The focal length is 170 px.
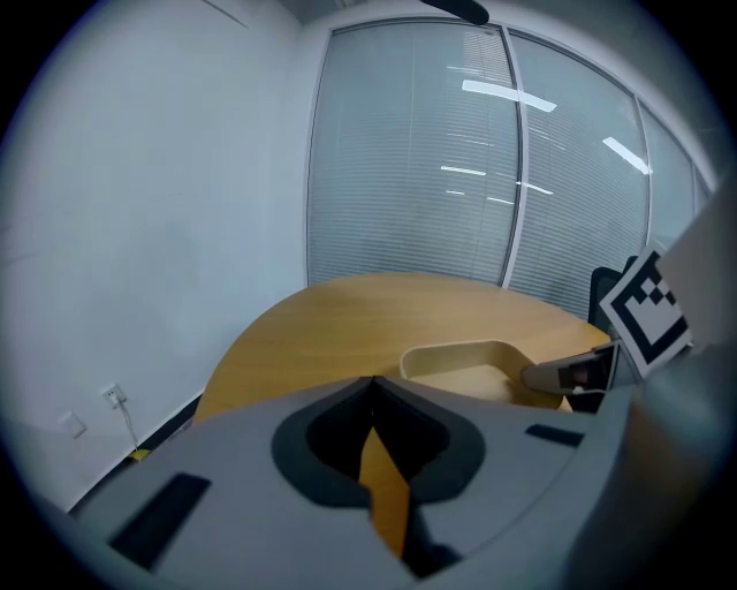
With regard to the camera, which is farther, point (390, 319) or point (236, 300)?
point (236, 300)

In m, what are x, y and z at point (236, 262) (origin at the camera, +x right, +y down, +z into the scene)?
(-0.586, -0.147, 0.656)

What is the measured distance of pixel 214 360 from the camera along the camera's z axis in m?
0.60

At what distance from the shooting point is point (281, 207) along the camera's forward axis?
746 mm

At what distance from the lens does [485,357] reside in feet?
0.61

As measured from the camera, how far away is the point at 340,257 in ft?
2.80

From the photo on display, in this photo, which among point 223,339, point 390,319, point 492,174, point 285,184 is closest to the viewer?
point 390,319

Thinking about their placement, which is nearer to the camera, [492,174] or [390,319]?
[390,319]

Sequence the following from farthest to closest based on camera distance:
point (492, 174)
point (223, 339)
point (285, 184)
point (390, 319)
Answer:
point (285, 184) > point (223, 339) > point (492, 174) > point (390, 319)

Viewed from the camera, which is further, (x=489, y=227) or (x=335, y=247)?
(x=335, y=247)

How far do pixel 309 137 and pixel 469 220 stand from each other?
2.792 ft

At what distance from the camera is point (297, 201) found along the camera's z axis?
77.2 centimetres

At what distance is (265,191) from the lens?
0.67 meters

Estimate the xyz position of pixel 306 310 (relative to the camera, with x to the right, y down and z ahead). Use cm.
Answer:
(-11.8, 2.9, 31.8)

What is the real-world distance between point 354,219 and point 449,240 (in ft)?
1.45

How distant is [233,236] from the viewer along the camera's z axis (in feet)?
2.03

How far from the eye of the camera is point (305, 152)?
0.68 metres

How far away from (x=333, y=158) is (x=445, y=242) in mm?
653

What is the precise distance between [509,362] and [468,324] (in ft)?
0.47

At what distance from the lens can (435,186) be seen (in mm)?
633

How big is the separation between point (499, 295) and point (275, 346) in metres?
0.64

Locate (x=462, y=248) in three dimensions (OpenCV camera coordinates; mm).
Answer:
(405, -203, 688)

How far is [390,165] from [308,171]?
404 millimetres
